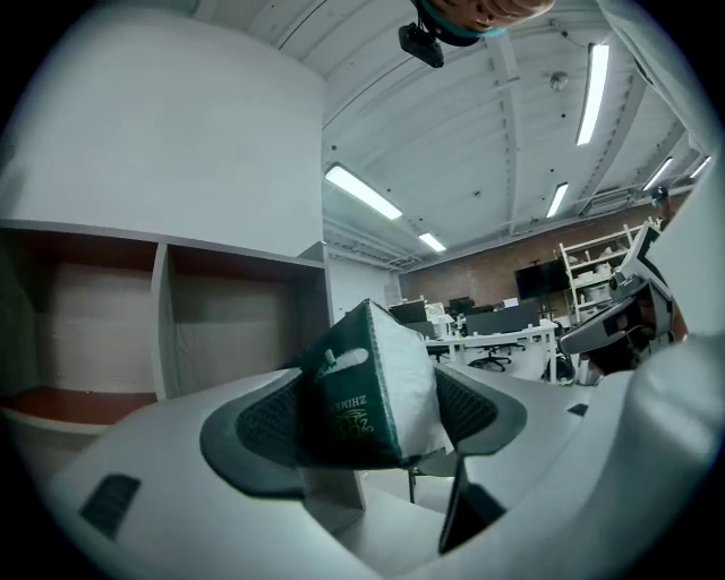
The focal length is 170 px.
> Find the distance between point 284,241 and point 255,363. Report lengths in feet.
1.0
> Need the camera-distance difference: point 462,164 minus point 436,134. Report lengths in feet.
1.3
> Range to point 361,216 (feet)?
9.3
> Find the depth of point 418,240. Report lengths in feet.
12.7
